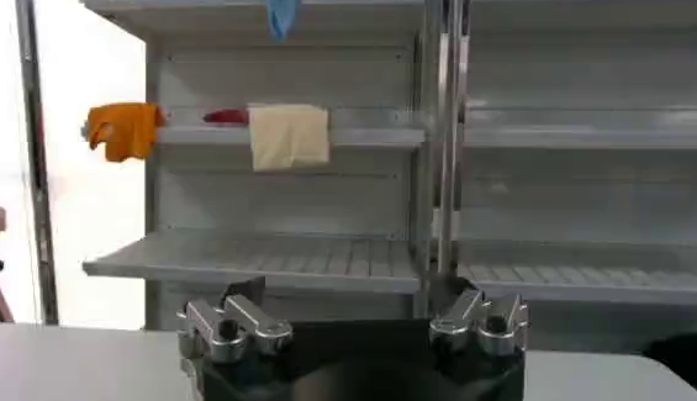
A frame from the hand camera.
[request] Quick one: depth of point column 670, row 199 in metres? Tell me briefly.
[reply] I'd estimate 1.29 m.
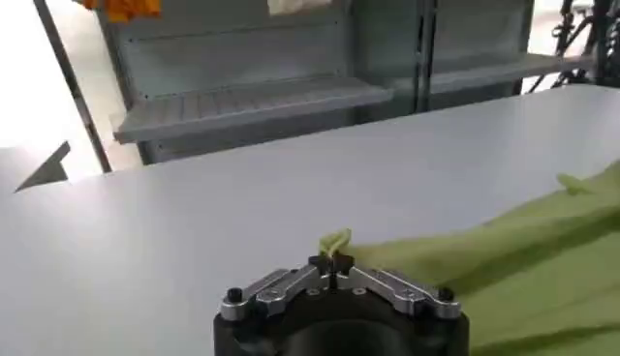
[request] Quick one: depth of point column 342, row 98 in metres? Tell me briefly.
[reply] I'd estimate 1.09 m.
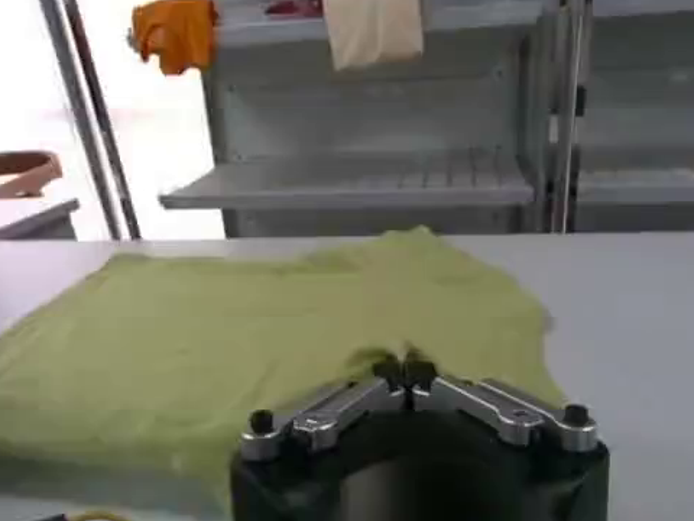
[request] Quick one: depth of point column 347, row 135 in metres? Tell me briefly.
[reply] I'd estimate 1.43 m.
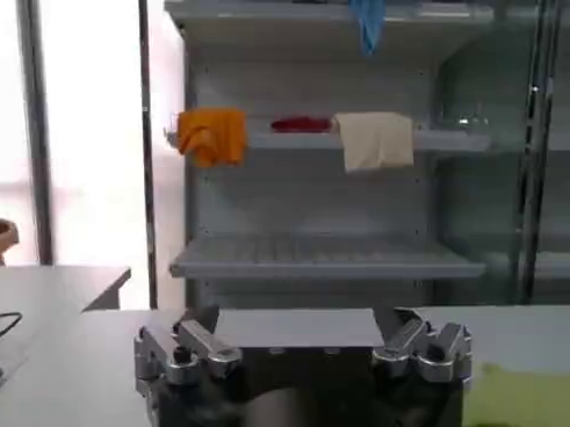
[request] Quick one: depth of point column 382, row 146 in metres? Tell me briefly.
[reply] I'd estimate 1.04 m.
